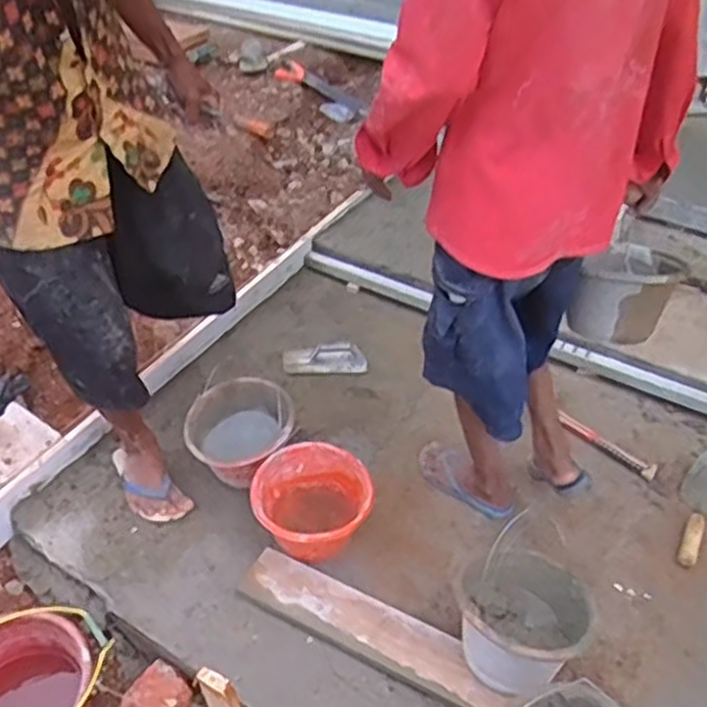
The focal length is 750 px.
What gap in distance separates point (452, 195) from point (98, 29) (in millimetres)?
582

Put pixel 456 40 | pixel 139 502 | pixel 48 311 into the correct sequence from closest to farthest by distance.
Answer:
pixel 456 40
pixel 48 311
pixel 139 502

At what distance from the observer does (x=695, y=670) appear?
4.643 ft

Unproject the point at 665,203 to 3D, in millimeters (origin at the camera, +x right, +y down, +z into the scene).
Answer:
(1018, -488, 2430)

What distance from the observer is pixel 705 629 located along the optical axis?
1.476 m

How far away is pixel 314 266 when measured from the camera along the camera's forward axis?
2.351 metres

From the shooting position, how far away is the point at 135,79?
1.277 meters

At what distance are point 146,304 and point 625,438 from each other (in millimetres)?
1177

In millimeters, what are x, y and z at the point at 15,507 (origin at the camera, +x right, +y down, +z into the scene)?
(-770, 351, 1699)

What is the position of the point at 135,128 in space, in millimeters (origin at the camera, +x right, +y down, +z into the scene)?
(-373, -385, 1273)

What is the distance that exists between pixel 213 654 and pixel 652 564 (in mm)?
928

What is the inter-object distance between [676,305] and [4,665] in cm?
187.9

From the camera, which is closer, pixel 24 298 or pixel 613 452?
pixel 24 298

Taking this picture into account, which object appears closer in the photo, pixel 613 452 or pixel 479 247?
pixel 479 247

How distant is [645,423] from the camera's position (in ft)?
6.159

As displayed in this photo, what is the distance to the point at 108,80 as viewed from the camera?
118.7 centimetres

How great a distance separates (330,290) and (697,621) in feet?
4.310

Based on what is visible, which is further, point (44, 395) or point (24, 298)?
point (44, 395)

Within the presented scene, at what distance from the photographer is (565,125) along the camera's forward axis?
3.317 ft

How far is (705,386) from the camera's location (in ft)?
6.174

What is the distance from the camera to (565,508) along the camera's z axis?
1.696 metres

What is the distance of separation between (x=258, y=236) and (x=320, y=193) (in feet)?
1.323

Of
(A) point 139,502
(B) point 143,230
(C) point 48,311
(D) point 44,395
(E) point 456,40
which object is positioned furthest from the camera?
(D) point 44,395
